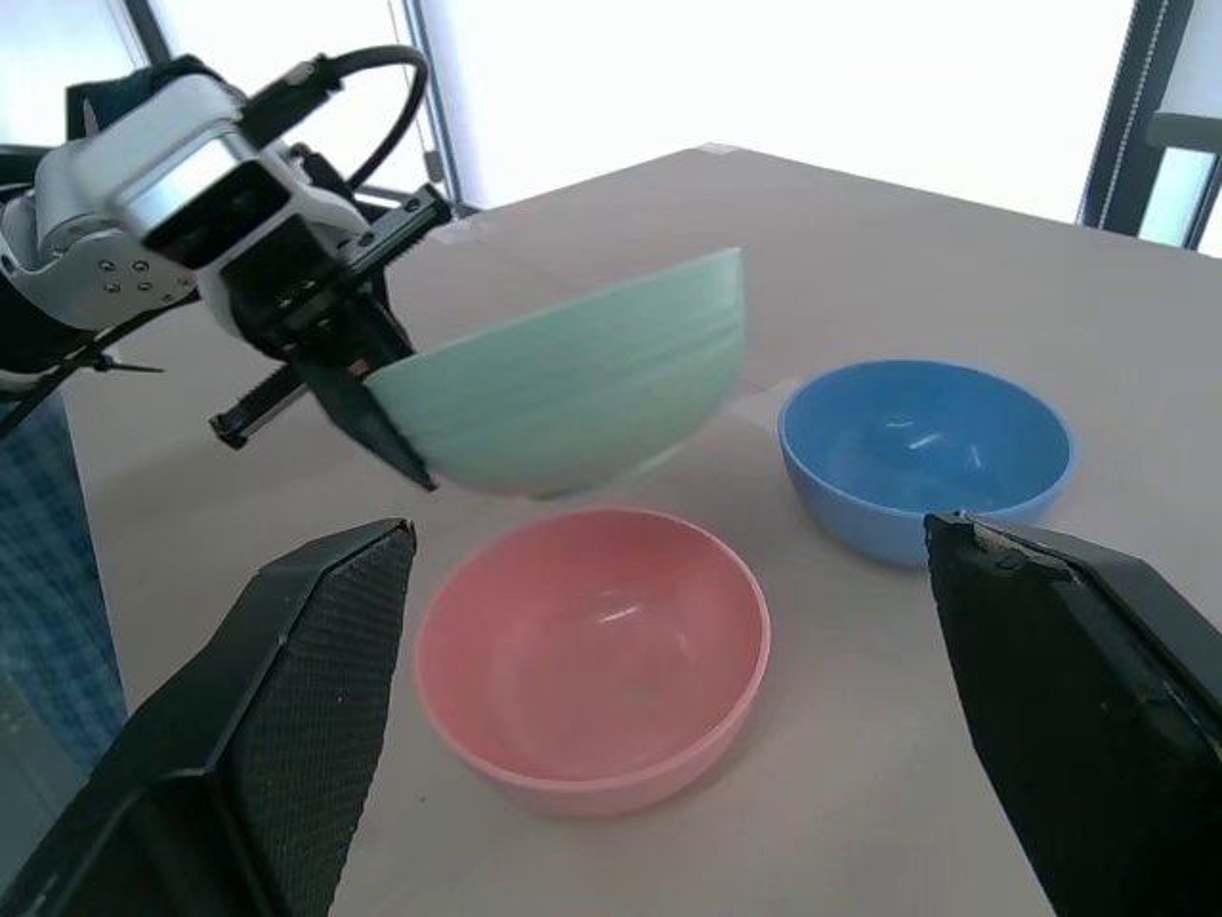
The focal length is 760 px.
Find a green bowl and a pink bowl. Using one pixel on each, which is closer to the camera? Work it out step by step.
Green bowl: pixel (571, 392), depth ≈ 23.1 cm
Pink bowl: pixel (594, 661), depth ≈ 31.3 cm
Depths: 23.1 < 31.3
Closer to the camera: green bowl
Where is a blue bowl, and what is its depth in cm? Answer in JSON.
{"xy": [927, 459], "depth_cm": 39.7}
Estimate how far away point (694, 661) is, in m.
0.319
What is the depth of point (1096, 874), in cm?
6.6
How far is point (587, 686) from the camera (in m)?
0.304
